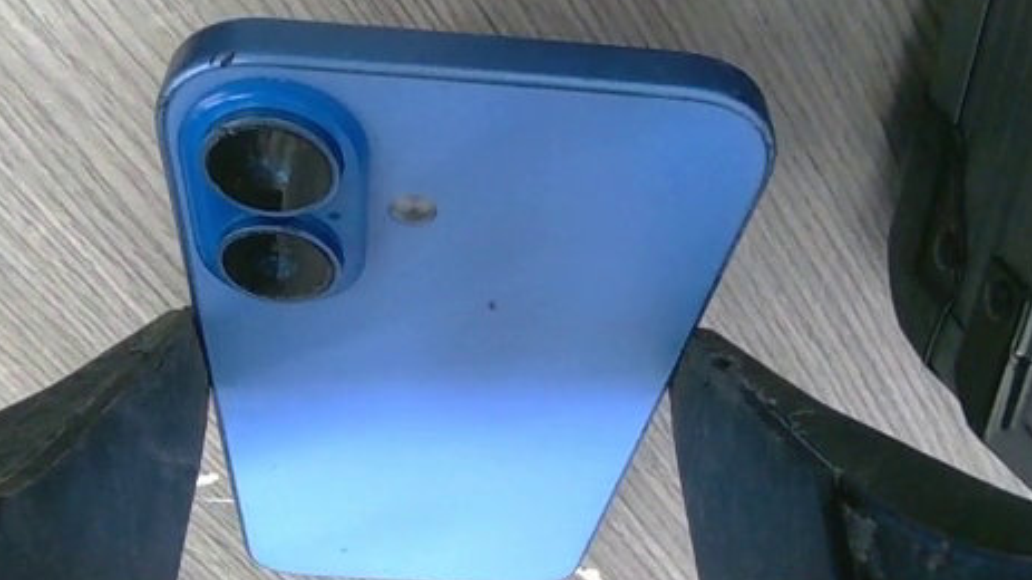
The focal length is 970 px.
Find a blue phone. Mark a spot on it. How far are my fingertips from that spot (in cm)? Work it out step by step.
Where the fingertips would meet: at (439, 340), depth ≈ 14.9 cm
Blue phone: at (464, 199), depth ≈ 11.6 cm
Ahead = object depth − fingertip depth = 11.6 − 14.9 = -3.3 cm
Right of the fingertips ≈ 0.4 cm
Down from the fingertips ≈ -2.1 cm
Distance = √(ahead² + right² + down²) = √((-3.3)² + 0.4² + (-2.1)²) = 3.9 cm
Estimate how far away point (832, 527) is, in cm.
8.5
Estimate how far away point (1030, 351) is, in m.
0.133
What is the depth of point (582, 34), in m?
0.165
